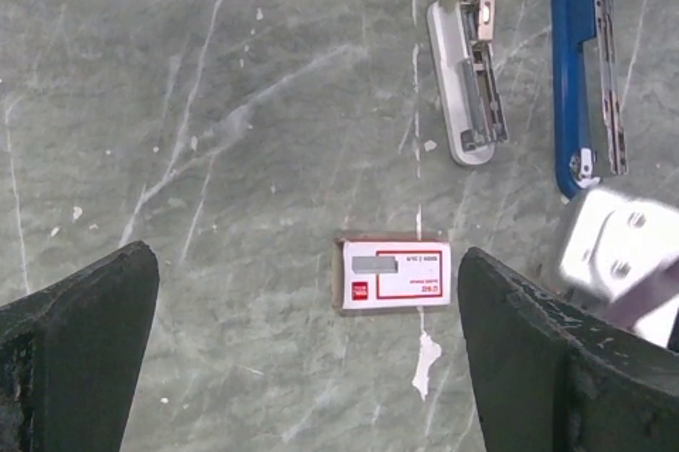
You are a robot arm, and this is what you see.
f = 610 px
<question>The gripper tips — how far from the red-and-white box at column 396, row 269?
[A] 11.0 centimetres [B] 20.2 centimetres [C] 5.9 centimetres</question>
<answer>B</answer>
